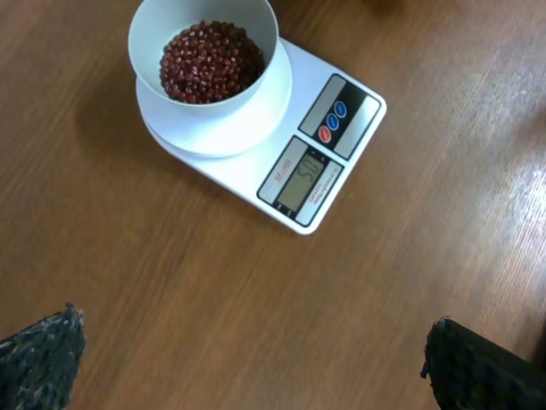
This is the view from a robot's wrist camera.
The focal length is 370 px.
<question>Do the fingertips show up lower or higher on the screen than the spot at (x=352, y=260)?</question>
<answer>Lower</answer>
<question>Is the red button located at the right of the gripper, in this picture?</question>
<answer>Yes</answer>
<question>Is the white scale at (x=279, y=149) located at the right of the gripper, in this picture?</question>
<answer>Yes</answer>
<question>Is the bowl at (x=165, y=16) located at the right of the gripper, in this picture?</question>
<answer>No</answer>
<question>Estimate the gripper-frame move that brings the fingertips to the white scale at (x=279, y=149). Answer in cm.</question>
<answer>1.7cm to the right, 3.1cm down, 25.5cm forward</answer>
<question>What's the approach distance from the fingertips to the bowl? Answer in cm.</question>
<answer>28.8cm</answer>
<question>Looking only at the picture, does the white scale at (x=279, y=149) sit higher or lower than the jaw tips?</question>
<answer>Higher</answer>
